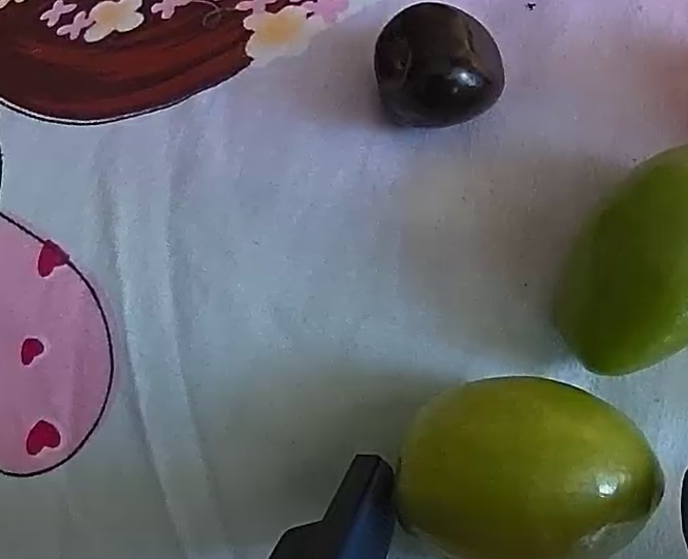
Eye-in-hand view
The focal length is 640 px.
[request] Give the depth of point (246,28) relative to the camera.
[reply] 0.15 m
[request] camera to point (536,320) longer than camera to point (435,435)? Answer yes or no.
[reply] Yes
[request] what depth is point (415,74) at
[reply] 0.13 m
